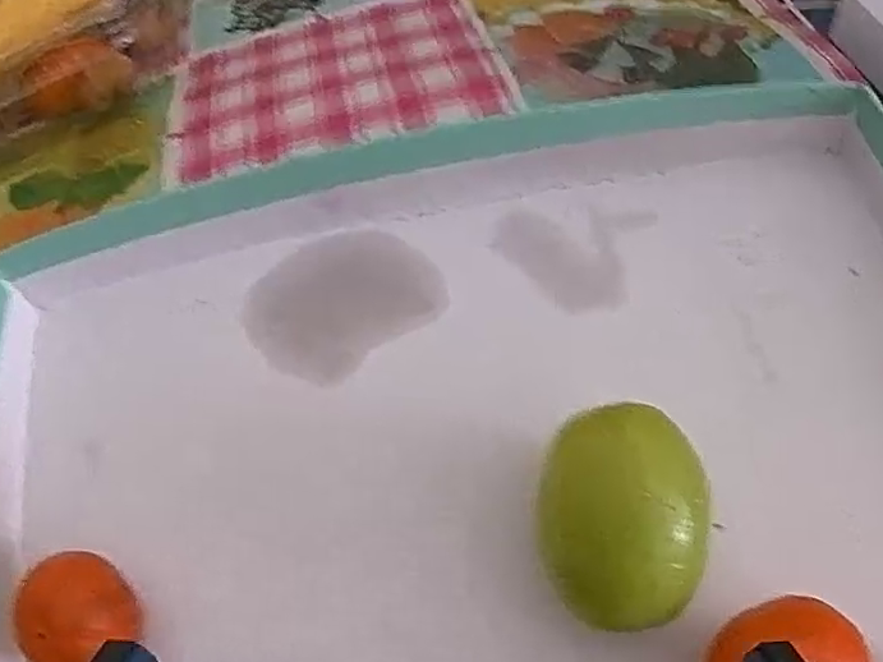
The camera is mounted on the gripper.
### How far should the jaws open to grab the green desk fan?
I'd need a view that shows the green desk fan, and this one doesn't.

